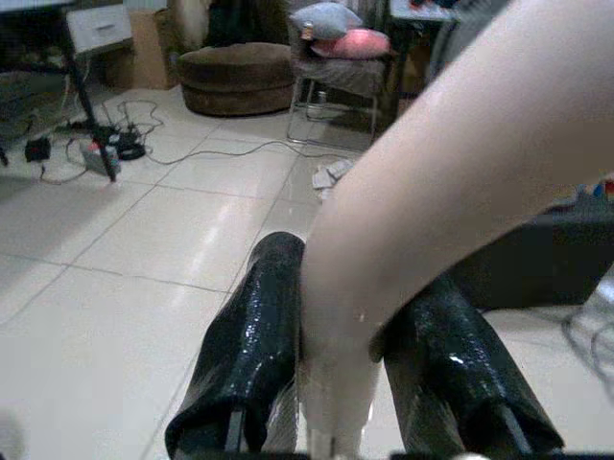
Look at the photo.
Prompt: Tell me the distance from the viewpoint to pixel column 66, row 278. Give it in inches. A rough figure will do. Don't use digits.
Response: forty-three inches

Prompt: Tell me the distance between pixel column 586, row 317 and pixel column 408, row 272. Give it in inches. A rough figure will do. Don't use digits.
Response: forty-nine inches

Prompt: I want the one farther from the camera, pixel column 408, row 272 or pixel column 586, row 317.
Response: pixel column 586, row 317

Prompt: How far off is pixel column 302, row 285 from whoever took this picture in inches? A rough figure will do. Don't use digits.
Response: three inches

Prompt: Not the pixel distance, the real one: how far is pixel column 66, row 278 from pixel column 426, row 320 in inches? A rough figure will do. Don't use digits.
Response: fifty inches

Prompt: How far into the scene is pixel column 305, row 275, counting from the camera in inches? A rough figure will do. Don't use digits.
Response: three inches

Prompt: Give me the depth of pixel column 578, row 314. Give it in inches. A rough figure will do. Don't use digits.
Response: forty-one inches

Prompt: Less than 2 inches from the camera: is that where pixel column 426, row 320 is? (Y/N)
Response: N

